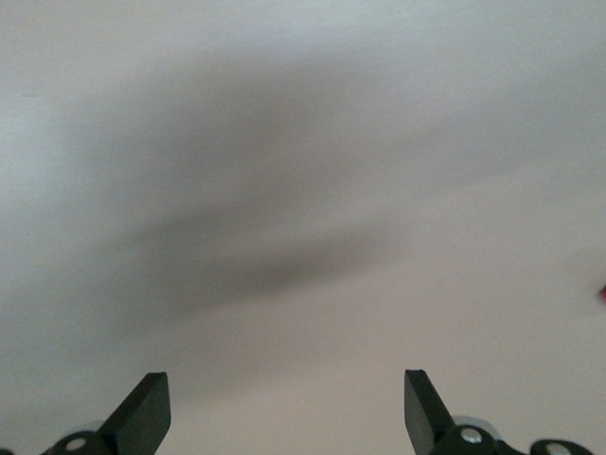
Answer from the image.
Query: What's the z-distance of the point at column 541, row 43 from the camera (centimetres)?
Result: The camera is 21.6 centimetres from the point at column 541, row 43.
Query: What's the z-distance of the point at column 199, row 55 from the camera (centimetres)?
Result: The camera is 22.2 centimetres from the point at column 199, row 55.
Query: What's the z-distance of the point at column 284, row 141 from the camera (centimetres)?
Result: The camera is 24.2 centimetres from the point at column 284, row 141.
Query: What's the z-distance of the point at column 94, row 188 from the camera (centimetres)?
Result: The camera is 25.7 centimetres from the point at column 94, row 188.
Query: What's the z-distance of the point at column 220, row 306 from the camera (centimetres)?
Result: The camera is 29.4 centimetres from the point at column 220, row 306.
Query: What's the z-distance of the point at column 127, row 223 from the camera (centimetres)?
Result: The camera is 26.7 centimetres from the point at column 127, row 223.
